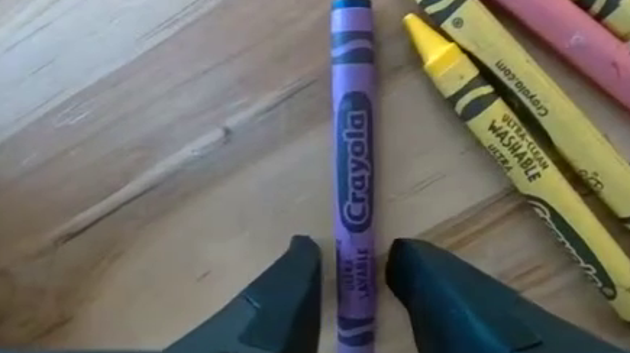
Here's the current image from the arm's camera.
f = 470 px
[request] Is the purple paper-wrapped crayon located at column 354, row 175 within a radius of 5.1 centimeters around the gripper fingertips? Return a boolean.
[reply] True
